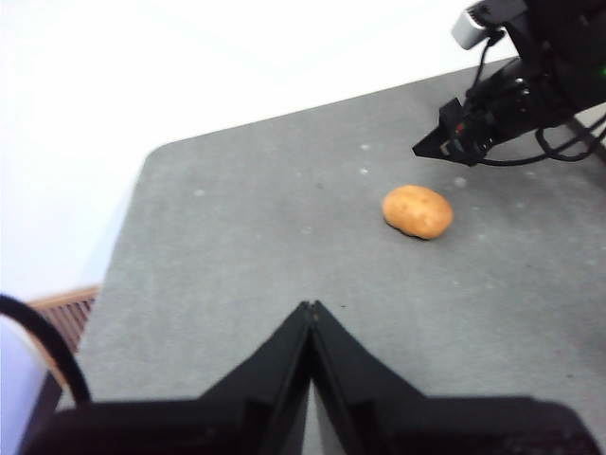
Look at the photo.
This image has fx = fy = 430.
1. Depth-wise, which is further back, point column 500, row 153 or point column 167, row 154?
Point column 167, row 154.
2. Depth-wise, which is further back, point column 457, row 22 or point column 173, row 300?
Point column 173, row 300.
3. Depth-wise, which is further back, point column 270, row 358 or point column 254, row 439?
Point column 270, row 358.
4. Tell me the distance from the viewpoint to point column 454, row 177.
634 mm.
